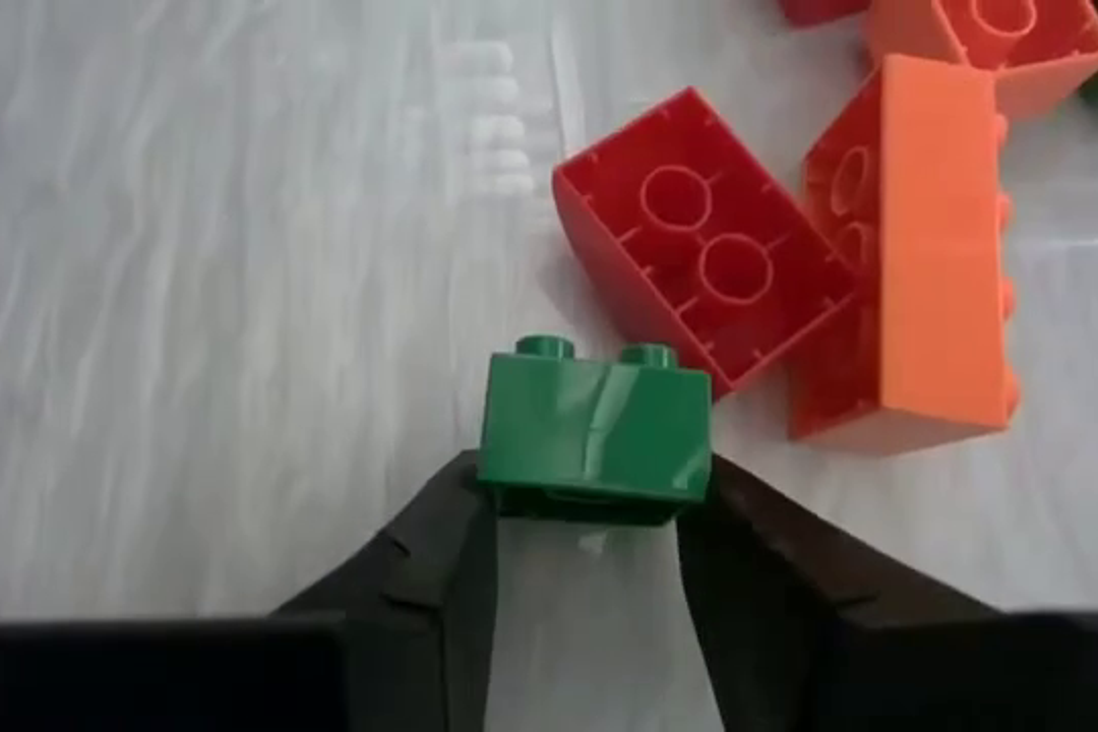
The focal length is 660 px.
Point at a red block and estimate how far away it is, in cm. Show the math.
Pixel: (698, 234)
Edge pixels: (615, 133), (777, 357)
Span in the image = sqrt((777 - 615)^2 + (357 - 133)^2) = 276 px
True span ≈ 4.8 cm
Depth = focal length * true span / span in the image = 660 * 4.8 / 276 = 11.5 cm
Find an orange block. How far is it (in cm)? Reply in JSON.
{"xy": [911, 245], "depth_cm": 10.5}
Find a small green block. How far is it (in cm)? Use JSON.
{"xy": [596, 432], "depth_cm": 8.7}
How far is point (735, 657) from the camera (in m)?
0.080
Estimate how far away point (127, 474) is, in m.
0.121
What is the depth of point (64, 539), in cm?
11.7
